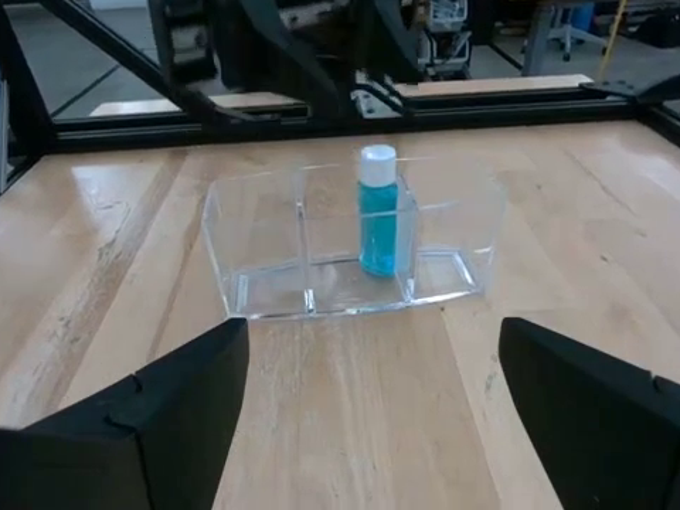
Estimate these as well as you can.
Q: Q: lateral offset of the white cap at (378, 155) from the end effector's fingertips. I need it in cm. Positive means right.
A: +1.9
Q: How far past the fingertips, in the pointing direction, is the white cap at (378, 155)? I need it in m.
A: 0.192
